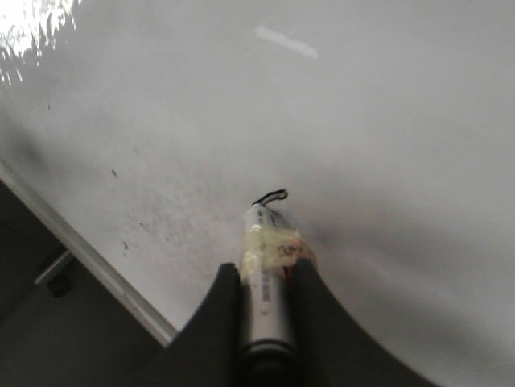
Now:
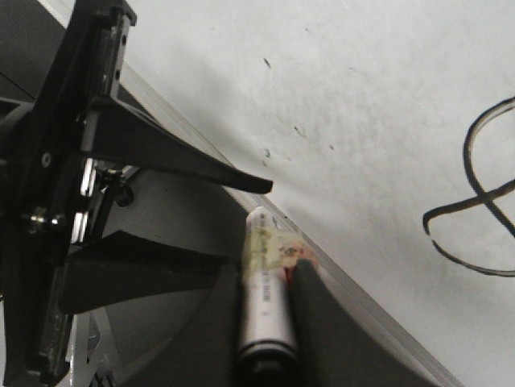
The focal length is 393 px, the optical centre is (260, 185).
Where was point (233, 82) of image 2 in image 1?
[94, 188]
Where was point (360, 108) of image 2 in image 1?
[178, 208]
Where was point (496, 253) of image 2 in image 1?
hidden
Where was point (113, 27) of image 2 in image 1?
moved
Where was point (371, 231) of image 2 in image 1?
hidden
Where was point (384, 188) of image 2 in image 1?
[205, 270]
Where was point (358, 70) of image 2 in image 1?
[172, 179]
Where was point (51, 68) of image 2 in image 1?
moved
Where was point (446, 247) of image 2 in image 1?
hidden
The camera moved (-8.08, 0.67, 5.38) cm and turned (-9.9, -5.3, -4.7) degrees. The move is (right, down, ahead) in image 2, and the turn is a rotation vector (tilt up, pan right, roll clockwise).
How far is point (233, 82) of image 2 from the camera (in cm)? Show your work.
Match in image 1: (94, 188)
Lens distortion: small
Without the rotation = (94, 188) rotated by (9.9, 5.3, 4.7) degrees = (136, 109)
Parallax in x = 136 − 233 = -97 px
Pixels from centre = 136 − 260 = -124 px
Depth = (focal length × move right − pixels from centre × move ahead) ÷ parallax = (393 × (-8.08) − (-124) × 5.38) ÷ (-97) = (-3175.44 − (-667.12)) ÷ (-97) = -2508.32 ÷ (-97) = 25.9 cm
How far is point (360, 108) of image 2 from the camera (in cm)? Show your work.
Match in image 1: (178, 208)
Lens distortion: small
Without the rotation = (178, 208) rotated by (9.9, 5.3, 4.7) degrees = (216, 135)
Parallax in x = 216 − 360 = -144 px
Pixels from centre = 216 − 260 = -44 px
Depth = (focal length × move right − pixels from centre × move ahead) ÷ parallax = (393 × (-8.08) − (-44) × 5.38) ÷ (-144) = (-3175.44 − (-236.72)) ÷ (-144) = -2938.72 ÷ (-144) = 20.4 cm
